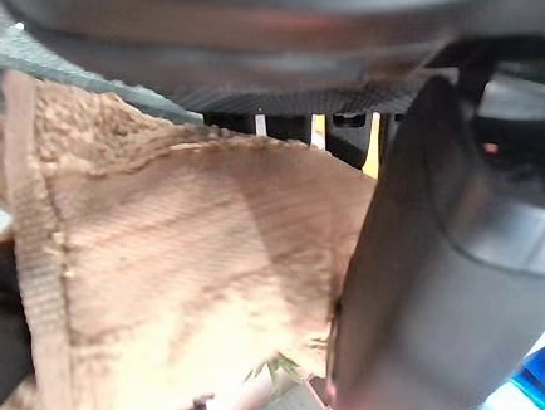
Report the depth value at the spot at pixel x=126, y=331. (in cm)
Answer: 7.2 cm.
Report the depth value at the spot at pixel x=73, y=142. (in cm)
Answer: 8.2 cm.
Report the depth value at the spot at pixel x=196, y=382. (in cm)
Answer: 7.6 cm.
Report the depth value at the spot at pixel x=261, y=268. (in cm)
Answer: 7.5 cm.
